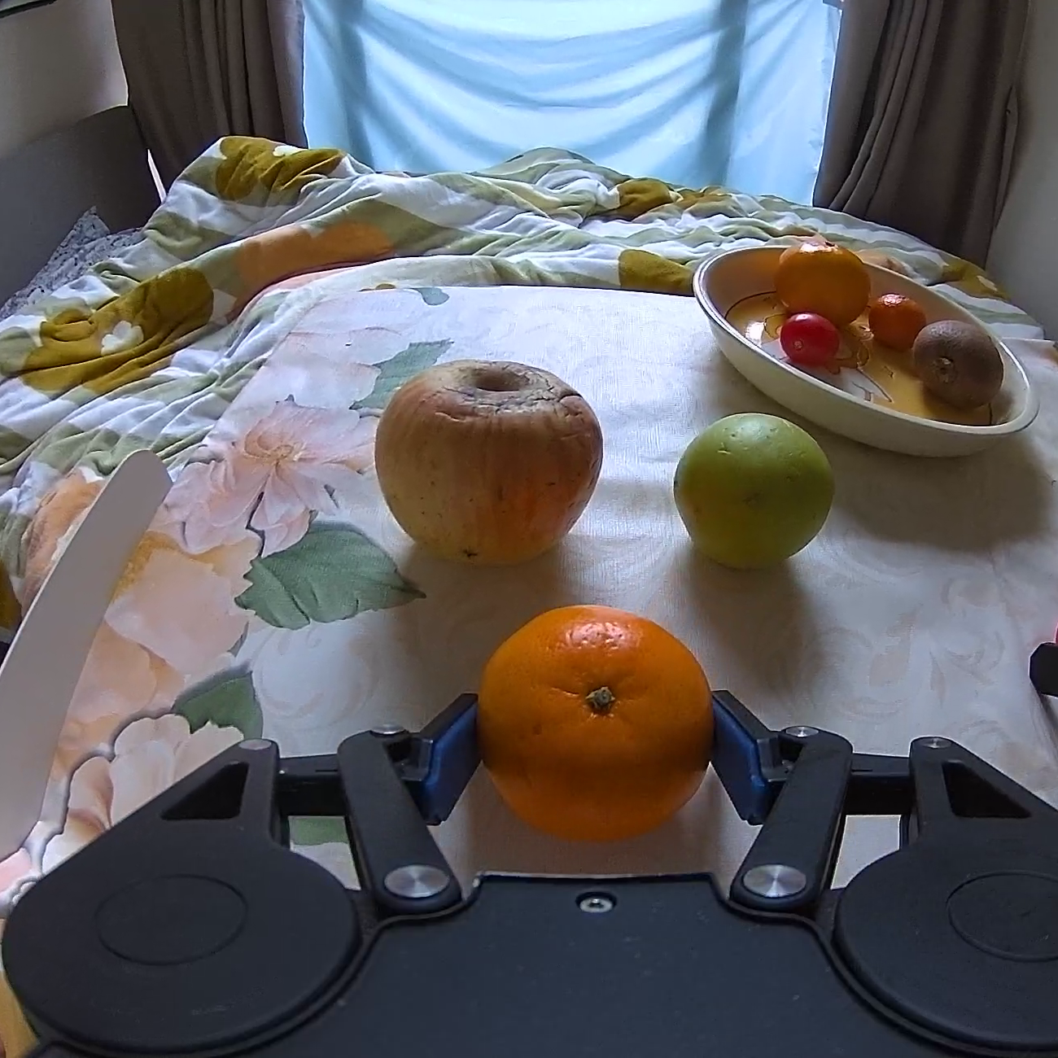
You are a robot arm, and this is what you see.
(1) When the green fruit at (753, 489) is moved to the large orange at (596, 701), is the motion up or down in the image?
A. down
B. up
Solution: A.
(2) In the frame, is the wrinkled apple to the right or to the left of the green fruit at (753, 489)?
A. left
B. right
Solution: A.
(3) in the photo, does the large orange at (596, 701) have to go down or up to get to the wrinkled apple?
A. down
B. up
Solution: B.
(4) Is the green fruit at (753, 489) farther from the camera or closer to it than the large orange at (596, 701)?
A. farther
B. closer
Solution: A.
